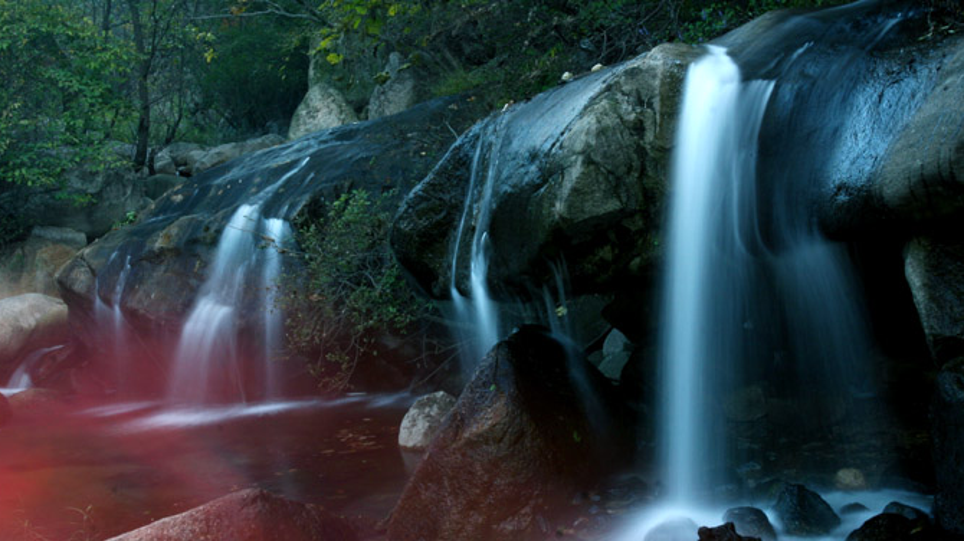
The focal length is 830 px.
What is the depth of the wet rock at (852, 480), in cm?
596.9
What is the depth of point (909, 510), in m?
4.918
